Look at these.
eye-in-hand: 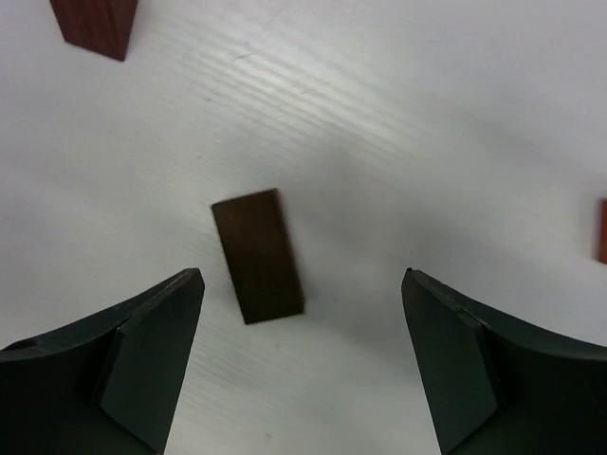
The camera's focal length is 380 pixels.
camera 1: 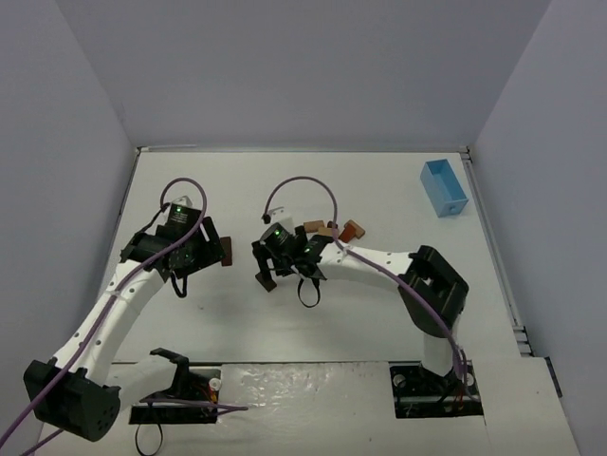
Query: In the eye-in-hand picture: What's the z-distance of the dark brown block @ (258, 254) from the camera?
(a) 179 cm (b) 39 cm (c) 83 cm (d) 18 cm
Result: (d) 18 cm
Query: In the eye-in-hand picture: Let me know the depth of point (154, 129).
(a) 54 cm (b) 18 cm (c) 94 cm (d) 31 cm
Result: (b) 18 cm
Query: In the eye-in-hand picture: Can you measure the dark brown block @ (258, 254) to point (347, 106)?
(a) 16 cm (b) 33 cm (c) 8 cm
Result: (c) 8 cm
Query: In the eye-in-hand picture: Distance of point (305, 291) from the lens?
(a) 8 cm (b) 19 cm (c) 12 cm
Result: (b) 19 cm
